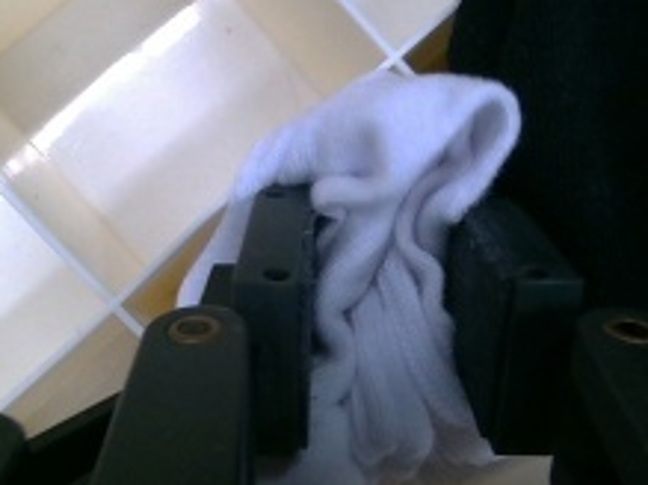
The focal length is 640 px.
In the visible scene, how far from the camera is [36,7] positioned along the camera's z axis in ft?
0.443

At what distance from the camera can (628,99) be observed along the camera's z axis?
0.254 ft

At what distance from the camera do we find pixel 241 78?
144mm

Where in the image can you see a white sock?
(403, 175)

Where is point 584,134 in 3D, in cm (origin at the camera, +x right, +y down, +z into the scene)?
(3.3, -1.3, 7.9)

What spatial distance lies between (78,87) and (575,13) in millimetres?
105

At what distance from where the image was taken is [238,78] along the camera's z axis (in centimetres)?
14.4

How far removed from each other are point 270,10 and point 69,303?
0.076 metres

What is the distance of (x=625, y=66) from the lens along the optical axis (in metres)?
0.077

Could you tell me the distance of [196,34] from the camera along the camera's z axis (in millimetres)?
144

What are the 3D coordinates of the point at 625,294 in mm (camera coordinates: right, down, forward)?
(39, 7, 83)

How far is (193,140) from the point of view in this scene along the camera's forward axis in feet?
0.468

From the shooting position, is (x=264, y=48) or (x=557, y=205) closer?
(x=557, y=205)

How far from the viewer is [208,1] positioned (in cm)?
14.4

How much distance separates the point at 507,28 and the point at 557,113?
0.014 m

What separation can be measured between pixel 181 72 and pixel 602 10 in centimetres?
9.3
